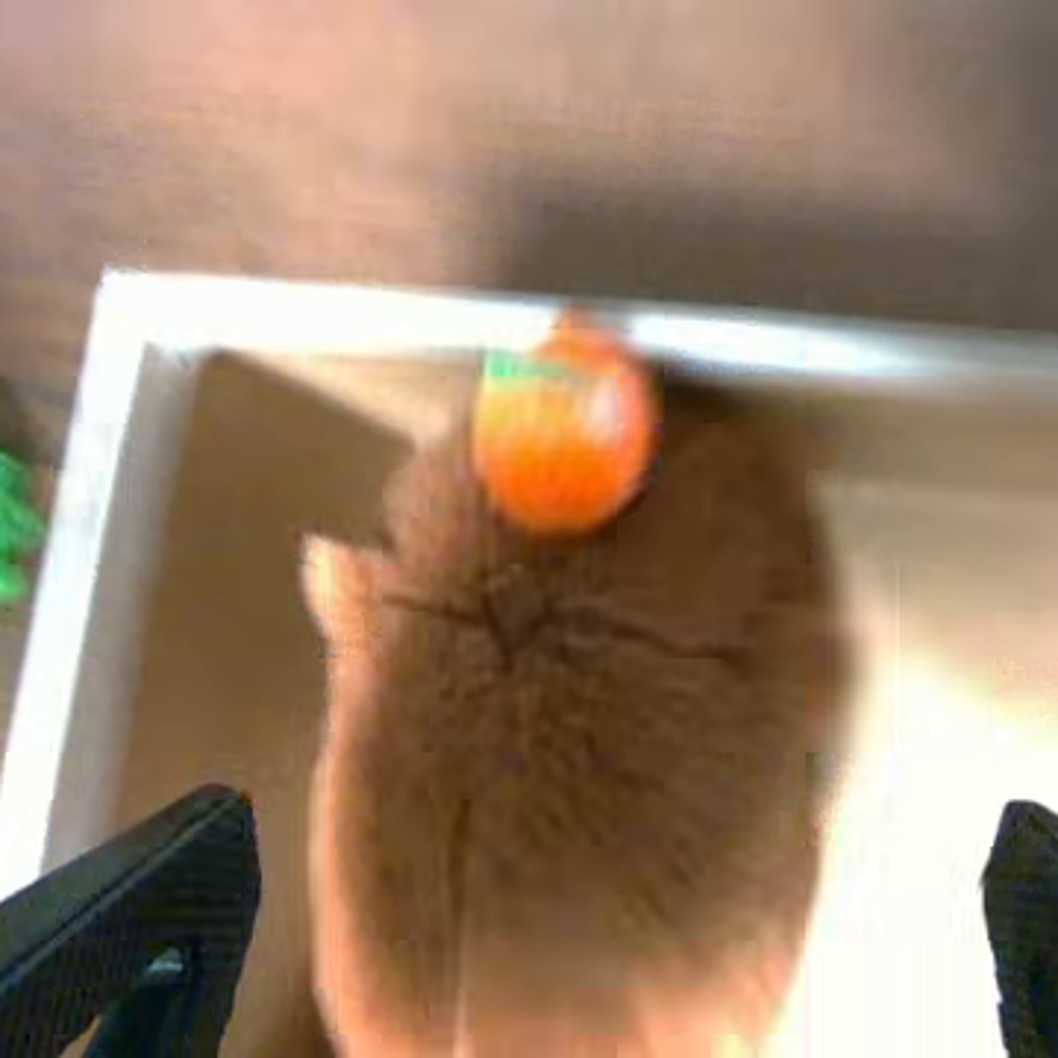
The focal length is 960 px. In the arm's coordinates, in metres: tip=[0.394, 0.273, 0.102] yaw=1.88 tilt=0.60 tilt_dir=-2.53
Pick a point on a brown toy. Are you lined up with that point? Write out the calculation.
Brown toy: at (559, 765)
Going straight down, the gripper lands at: (631, 849)
Offset right in the image ≈ -0.009 m
Offset up in the image ≈ 0.009 m
Image right, in the arm's axes = (cos(yaw), sin(yaw)) = (cos(1.88), sin(1.88)) = (-0.304, 0.953)
Image up, in the arm's axes = (-sin(yaw), cos(yaw)) = (-0.953, -0.304)
Move = offset right × image right + offset up × image up = -0.009 × (-0.304, 0.953) + 0.009 × (-0.953, -0.304) = (-0.006, -0.011) m
New position = tip + move = (0.394, 0.273) + (-0.006, -0.011) = (0.388, 0.262) m
Length of the move = √((-0.006)² + (-0.011)²) = 0.013 m
Lined up (within 0.02 m)? 0.013 < 0.02, so yes
